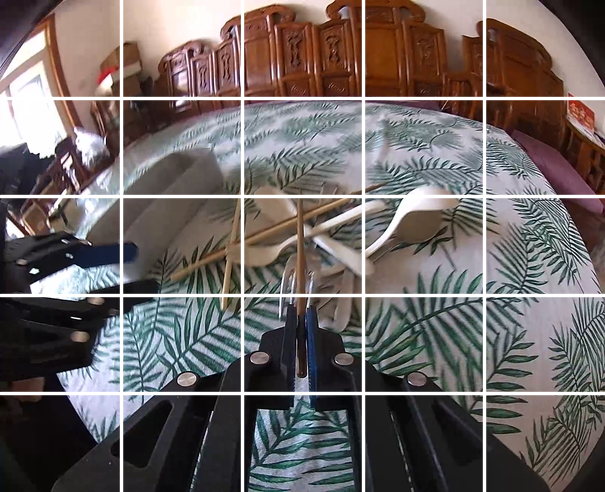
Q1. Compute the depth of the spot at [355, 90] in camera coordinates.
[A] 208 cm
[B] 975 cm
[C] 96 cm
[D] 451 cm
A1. C

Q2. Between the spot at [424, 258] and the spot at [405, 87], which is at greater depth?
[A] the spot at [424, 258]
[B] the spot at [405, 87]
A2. B

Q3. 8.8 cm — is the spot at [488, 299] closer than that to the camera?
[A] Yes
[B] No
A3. B

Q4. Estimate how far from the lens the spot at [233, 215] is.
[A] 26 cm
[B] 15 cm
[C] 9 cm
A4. A

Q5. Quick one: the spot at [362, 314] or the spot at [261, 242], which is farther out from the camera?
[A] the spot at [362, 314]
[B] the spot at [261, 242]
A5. B

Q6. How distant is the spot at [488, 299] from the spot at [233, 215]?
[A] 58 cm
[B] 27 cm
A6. B

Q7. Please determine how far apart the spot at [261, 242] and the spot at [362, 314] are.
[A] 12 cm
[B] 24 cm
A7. A

